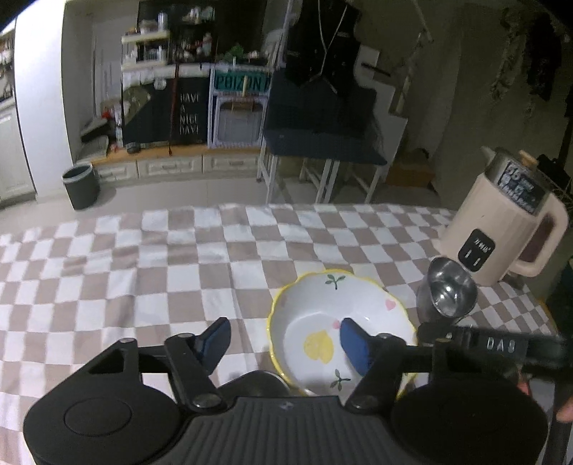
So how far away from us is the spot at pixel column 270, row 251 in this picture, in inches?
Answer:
13.6 inches.
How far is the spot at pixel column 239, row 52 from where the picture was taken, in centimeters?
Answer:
146.3 centimeters.
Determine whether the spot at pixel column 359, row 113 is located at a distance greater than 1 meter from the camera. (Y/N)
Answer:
Y.
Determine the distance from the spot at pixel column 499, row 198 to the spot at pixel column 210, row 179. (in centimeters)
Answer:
189.9 centimeters.
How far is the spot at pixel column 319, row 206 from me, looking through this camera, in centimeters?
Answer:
44.4 centimeters.
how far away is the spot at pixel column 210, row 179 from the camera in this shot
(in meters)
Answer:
1.893 meters.
